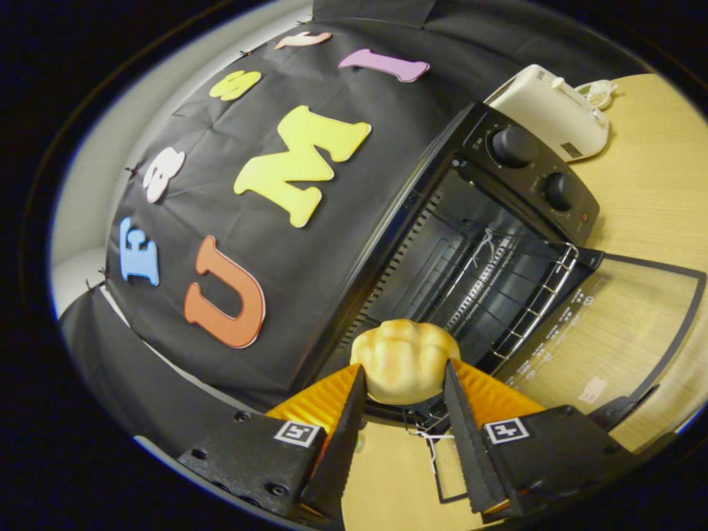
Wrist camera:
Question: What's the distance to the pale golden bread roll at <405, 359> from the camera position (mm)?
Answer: Estimated at 126 mm.

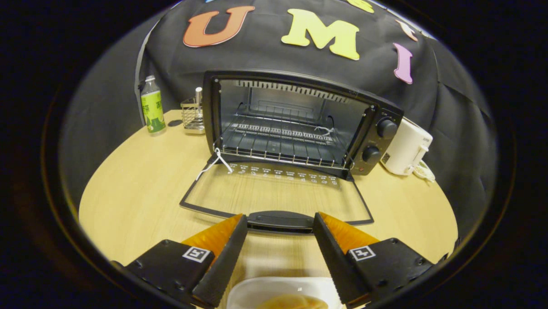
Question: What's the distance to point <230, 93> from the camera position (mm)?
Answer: Estimated at 247 mm.

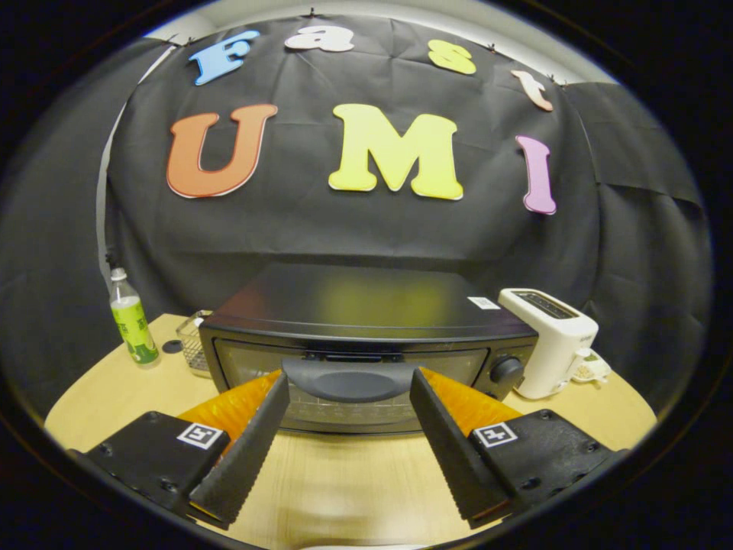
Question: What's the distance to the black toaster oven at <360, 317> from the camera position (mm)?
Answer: Estimated at 220 mm.

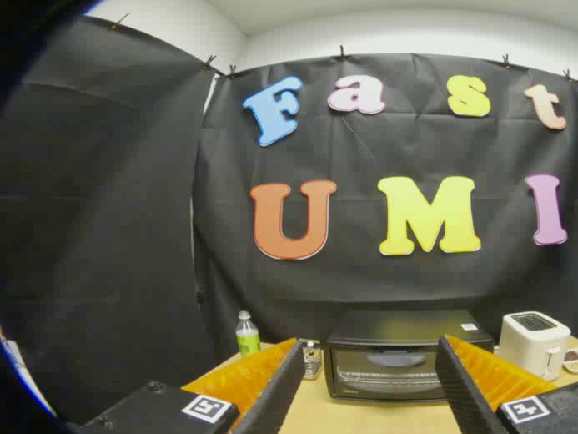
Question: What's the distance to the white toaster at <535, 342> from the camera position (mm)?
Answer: Estimated at 320 mm.

